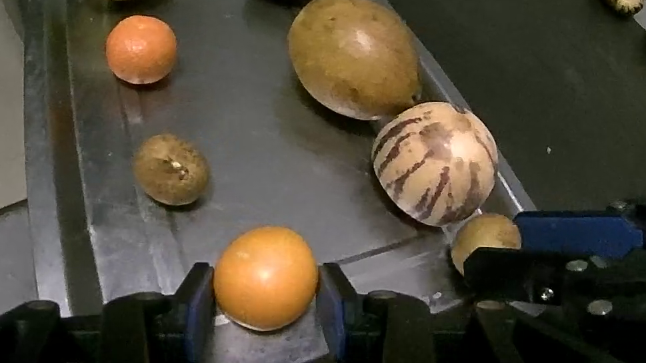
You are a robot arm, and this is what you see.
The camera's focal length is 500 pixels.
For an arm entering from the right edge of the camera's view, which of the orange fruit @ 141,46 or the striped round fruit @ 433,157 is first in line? the striped round fruit
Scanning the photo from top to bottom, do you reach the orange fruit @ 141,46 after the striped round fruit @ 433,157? no
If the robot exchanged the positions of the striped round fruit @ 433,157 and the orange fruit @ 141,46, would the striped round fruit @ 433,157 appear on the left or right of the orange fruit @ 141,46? left
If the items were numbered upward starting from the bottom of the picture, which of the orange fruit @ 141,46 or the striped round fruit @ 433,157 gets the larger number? the orange fruit
